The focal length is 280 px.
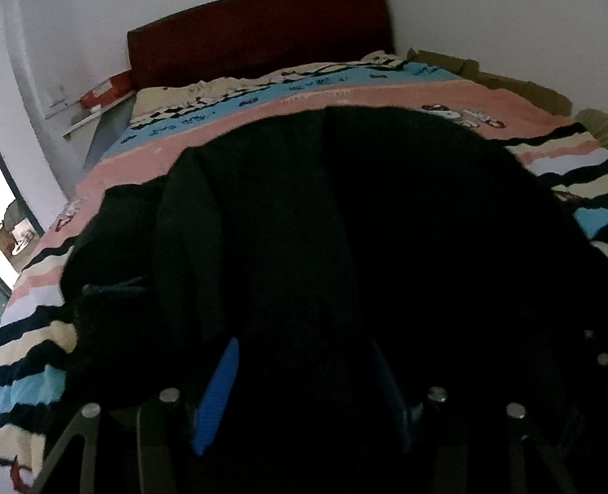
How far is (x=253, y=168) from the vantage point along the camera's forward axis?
16.9 centimetres

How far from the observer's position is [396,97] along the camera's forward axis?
0.774 meters

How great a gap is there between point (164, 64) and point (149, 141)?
2.370 ft

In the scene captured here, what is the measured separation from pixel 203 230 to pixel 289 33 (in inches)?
61.02

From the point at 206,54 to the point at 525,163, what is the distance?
147.4 cm

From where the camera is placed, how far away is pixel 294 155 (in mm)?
166

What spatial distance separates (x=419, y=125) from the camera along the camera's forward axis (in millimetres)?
177

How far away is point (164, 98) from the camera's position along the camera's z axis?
1.156 meters

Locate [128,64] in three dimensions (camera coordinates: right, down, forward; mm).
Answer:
(-998, -1074, 1144)

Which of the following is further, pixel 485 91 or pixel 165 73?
pixel 165 73

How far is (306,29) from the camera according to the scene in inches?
47.30

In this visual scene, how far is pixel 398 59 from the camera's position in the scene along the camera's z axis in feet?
3.748

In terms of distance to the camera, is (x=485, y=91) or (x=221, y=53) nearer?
(x=485, y=91)

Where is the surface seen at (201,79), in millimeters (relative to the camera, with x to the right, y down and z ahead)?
(-534, -895, 1240)

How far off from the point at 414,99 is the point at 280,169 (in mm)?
806

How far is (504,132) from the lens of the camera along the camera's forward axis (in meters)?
0.522

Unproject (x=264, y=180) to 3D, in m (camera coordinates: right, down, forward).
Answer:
(-0.023, -0.039, 0.162)

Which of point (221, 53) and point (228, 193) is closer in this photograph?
point (228, 193)

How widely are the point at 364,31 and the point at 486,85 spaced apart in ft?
2.707

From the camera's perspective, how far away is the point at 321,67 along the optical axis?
3.916ft

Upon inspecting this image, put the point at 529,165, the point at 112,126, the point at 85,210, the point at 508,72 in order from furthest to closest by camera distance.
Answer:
1. the point at 112,126
2. the point at 508,72
3. the point at 85,210
4. the point at 529,165

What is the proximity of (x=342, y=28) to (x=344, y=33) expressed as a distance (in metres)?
0.031

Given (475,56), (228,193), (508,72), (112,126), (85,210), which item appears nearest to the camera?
(228,193)
